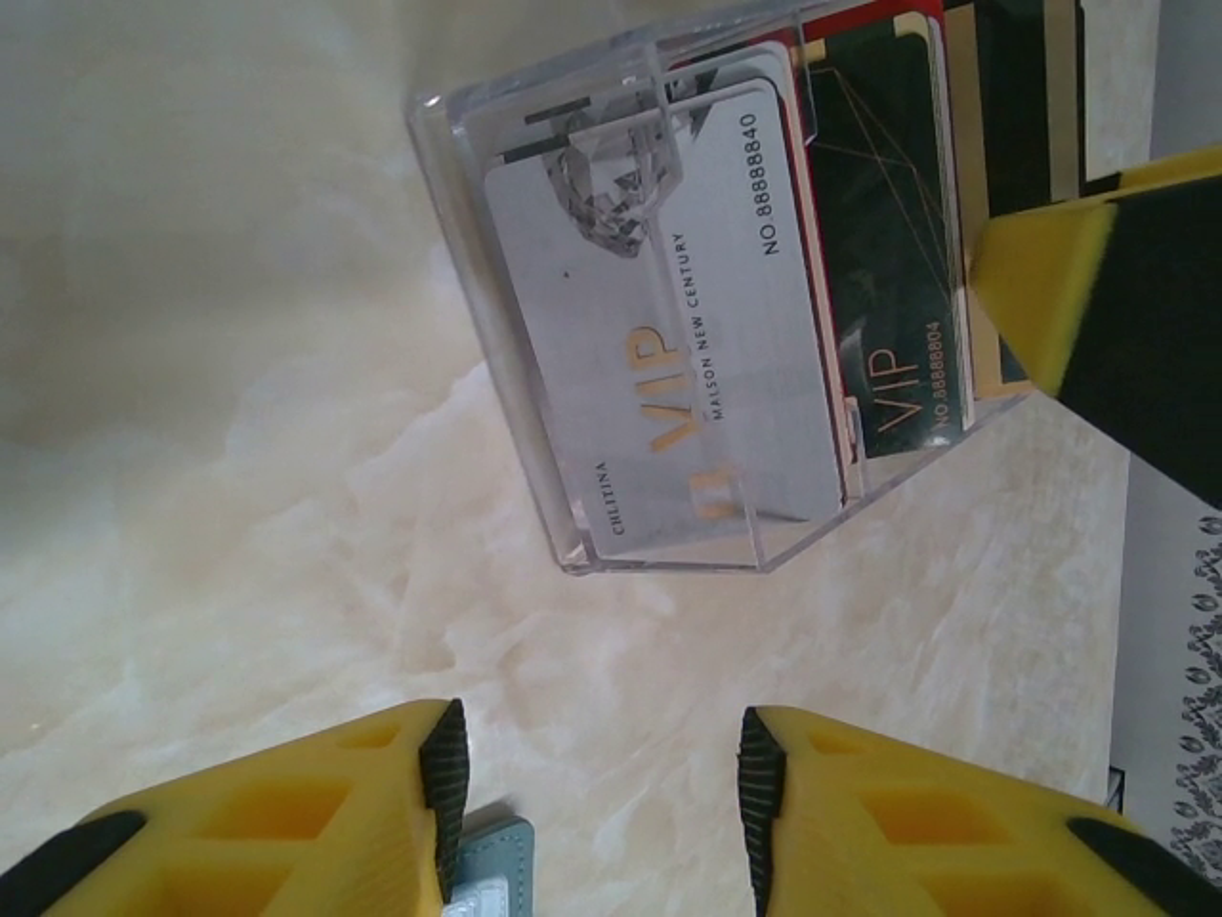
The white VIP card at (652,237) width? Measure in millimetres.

56 millimetres.

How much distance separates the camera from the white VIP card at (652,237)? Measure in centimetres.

14.1 centimetres.

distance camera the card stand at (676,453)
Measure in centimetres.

15.9 centimetres.

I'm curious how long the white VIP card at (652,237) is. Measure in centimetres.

8.6 centimetres.

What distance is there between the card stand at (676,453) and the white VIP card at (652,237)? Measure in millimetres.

45 millimetres.

